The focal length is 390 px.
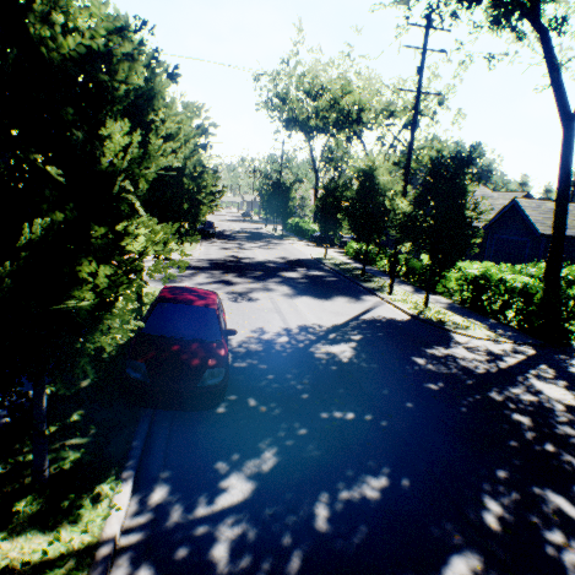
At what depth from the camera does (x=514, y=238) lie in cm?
2871

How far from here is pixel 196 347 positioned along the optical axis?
746 centimetres

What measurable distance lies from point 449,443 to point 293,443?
2789mm

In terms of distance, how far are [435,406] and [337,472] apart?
11.0 feet

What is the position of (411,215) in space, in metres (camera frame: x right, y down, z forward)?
(5.04, -3.00, 16.21)

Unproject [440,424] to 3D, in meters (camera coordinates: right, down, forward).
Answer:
(2.90, 2.60, 7.73)

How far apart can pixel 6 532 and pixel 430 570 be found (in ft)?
15.4

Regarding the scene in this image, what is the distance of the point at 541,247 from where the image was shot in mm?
26416

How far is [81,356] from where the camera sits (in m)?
4.22

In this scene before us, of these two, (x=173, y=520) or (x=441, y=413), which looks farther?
(x=441, y=413)

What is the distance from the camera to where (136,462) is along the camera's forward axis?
18.4ft

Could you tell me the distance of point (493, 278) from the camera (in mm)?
16213

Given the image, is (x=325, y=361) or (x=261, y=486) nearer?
(x=261, y=486)

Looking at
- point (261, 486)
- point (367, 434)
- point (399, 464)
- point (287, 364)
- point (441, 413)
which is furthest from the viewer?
point (287, 364)

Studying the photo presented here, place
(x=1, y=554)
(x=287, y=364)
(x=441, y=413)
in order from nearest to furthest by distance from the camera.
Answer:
(x=1, y=554) < (x=441, y=413) < (x=287, y=364)

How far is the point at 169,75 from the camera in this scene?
10.00 metres

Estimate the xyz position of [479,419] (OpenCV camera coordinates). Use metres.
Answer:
(3.80, 2.61, 8.07)

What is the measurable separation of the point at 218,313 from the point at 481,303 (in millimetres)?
12657

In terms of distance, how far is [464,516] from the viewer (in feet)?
17.9

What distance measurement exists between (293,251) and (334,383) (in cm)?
2488

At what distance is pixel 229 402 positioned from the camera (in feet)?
25.4

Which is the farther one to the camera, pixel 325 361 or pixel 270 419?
pixel 325 361

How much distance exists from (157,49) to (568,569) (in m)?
7.97
